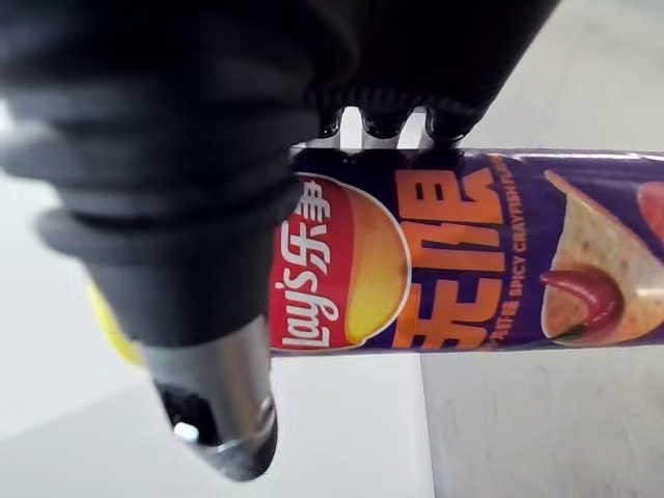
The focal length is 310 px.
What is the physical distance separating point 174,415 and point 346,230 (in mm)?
59

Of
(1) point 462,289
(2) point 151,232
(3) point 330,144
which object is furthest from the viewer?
(3) point 330,144

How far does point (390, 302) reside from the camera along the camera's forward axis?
90 millimetres

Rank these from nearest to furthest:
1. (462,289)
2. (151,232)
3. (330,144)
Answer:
(151,232)
(462,289)
(330,144)

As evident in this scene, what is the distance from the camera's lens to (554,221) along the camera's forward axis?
0.091 meters

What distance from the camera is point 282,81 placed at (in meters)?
0.046

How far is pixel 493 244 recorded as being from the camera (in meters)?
0.089

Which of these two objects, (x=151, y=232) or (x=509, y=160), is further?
(x=509, y=160)

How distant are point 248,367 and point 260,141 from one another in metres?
0.042

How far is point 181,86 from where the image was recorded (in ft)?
0.128

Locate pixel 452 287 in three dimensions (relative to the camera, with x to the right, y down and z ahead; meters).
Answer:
(0.037, 0.008, 0.089)

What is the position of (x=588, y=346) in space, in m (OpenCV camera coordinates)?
(0.084, 0.027, 0.099)

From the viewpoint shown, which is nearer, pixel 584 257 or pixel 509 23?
pixel 509 23

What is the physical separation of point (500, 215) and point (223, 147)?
0.262 ft

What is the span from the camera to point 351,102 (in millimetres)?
69

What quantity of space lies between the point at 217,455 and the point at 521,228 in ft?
0.320

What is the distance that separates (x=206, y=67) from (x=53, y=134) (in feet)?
0.073

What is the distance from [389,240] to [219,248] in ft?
0.173

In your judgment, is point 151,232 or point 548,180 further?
point 548,180

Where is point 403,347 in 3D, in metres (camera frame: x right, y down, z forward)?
(0.025, 0.027, 0.097)

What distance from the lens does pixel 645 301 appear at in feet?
0.303

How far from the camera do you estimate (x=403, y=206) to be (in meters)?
0.091

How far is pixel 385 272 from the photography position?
0.291 ft
